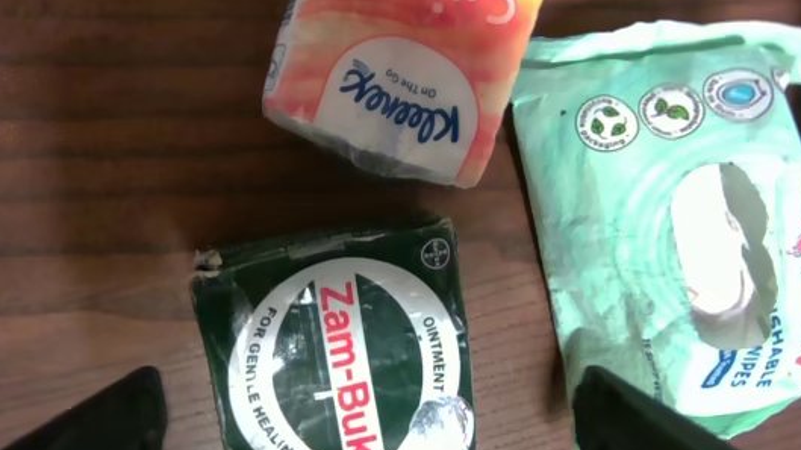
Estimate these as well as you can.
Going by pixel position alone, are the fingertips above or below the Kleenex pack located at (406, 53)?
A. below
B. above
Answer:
A
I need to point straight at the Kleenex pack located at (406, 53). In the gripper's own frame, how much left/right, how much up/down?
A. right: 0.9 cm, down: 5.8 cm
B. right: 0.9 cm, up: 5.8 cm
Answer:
B
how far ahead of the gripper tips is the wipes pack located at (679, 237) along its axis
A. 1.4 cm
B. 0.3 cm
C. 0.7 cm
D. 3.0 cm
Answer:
D
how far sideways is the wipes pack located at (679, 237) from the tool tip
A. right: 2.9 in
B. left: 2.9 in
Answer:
A
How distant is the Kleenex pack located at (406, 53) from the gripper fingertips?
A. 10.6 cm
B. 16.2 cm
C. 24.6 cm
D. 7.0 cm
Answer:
D
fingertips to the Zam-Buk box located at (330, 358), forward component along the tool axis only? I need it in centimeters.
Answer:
1.7 cm.
